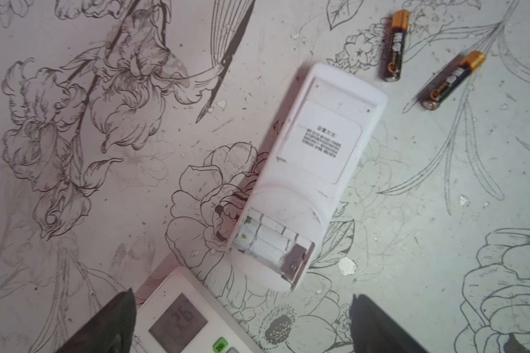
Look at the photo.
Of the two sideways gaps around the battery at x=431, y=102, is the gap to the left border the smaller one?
no

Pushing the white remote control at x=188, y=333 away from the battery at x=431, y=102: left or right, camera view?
left

